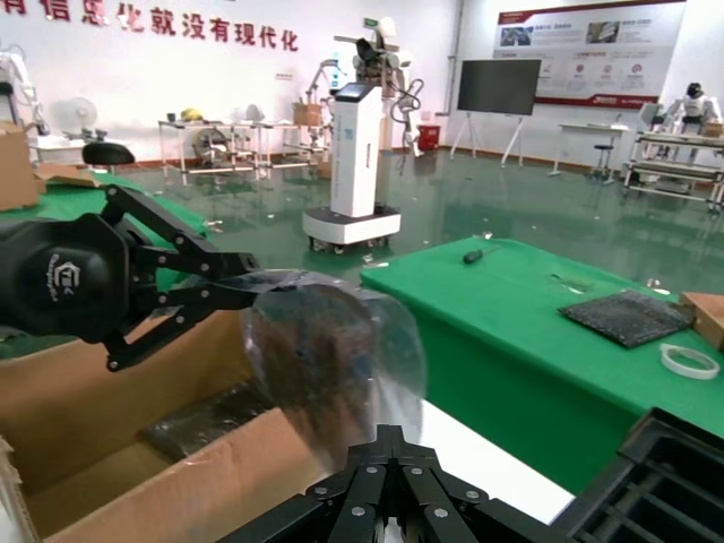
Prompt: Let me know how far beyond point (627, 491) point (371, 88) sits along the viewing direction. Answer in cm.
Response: 264 cm

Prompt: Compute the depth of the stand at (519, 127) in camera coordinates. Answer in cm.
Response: 682 cm

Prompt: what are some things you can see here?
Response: grippers, cardboard boxes, clear plastic, tape roll, screen, robots

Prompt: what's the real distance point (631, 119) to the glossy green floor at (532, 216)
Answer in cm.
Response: 286 cm

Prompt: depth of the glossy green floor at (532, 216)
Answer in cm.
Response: 461 cm

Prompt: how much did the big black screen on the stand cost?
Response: can't tell its price from a photo.

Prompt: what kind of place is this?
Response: an indoor robotics lab or workshop

